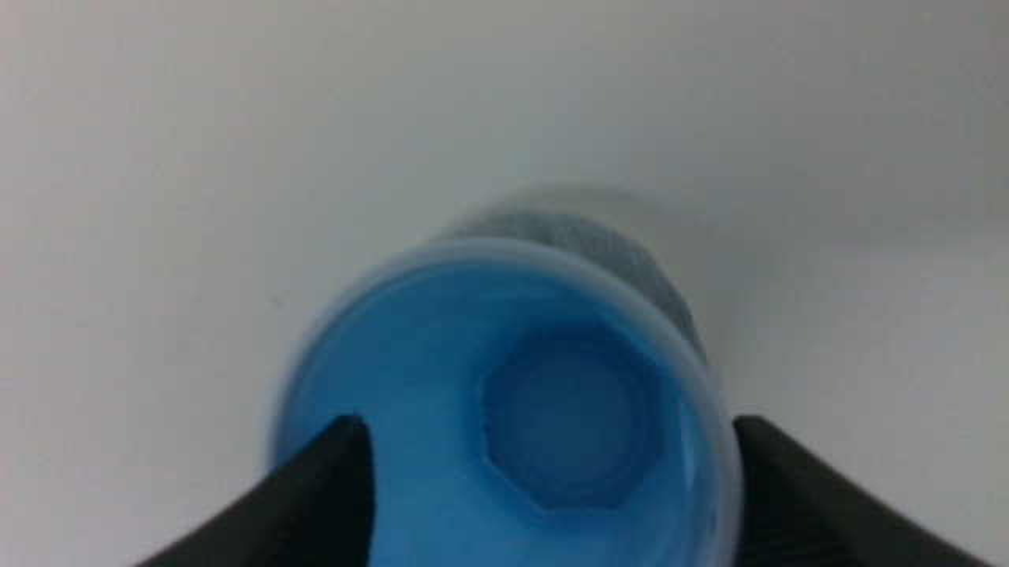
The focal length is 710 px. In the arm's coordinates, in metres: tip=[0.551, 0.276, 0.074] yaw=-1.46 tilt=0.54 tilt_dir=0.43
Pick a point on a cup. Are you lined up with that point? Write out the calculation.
Cup: at (521, 418)
Going straight down, the gripper lands at: (572, 455)
Error right in the picture: about -0.013 m
Error up in the picture: about 0.009 m
Picture right, in the arm's axes = (cos(yaw), sin(yaw)) = (cos(-1.46), sin(-1.46)) = (0.111, -0.994)
Picture up, in the arm's axes = (-sin(yaw), cos(yaw)) = (0.994, 0.111)
Move = error right * picture right + error up * picture up = -0.013 * (0.111, -0.994) + 0.009 * (0.994, 0.111) = (0.008, 0.014) m
Goal = tip + move = (0.551, 0.276) + (0.008, 0.014) = (0.559, 0.290) m
Distance to move = sqrt(0.008^2 + 0.014^2) = 0.016 m
Lined up (within 0.02 m)? 0.016 < 0.02, so yes
